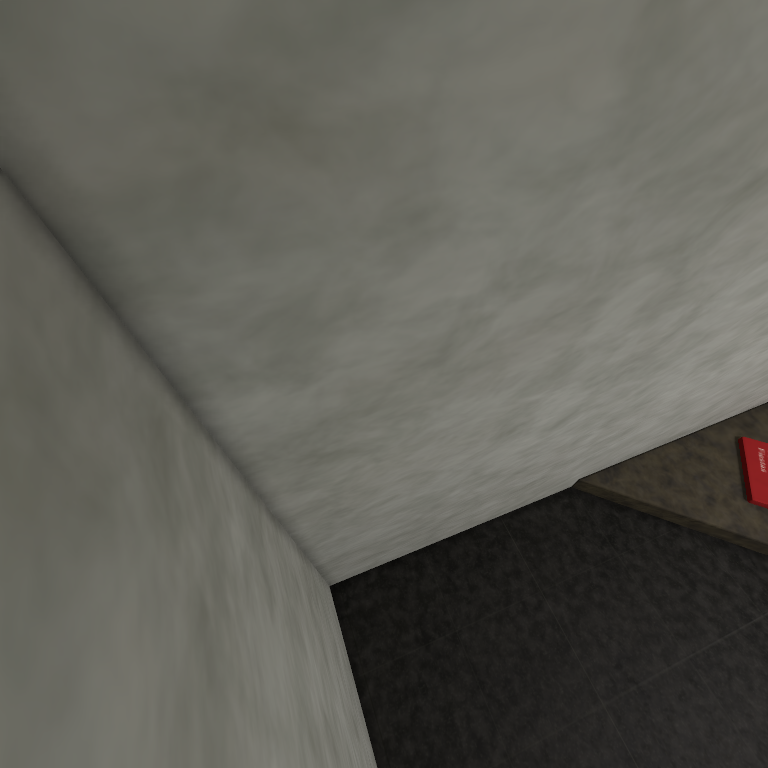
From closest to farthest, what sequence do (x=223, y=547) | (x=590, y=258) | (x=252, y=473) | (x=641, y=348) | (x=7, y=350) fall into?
(x=7, y=350)
(x=223, y=547)
(x=590, y=258)
(x=252, y=473)
(x=641, y=348)

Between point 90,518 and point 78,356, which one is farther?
point 78,356

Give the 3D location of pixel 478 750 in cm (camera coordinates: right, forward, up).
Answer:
(33.3, 136.8, -129.1)

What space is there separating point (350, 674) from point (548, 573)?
3.002 feet

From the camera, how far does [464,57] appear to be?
0.31 metres

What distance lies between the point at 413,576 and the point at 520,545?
507mm

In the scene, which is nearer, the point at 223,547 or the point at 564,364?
the point at 223,547

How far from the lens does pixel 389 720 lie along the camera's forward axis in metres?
1.42

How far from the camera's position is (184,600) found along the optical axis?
13.04 inches

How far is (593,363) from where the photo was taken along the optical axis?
86.7 centimetres

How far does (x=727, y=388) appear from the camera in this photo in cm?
151.1

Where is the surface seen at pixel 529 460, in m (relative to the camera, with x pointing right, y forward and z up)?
(0.482, 1.288, -0.254)

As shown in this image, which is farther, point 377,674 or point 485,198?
point 377,674

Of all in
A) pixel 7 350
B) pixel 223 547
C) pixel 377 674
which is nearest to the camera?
pixel 7 350

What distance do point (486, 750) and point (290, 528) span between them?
1168 mm

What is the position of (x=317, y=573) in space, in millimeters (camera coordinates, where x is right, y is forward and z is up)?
(-237, 1383, -675)

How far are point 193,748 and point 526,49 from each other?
596 mm

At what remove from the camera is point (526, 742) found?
4.524 feet

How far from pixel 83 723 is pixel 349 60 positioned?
0.43m

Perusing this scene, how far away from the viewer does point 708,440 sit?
6.358 ft

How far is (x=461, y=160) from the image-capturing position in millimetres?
379

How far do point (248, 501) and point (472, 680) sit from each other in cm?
135.5

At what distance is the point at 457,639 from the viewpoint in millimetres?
1560
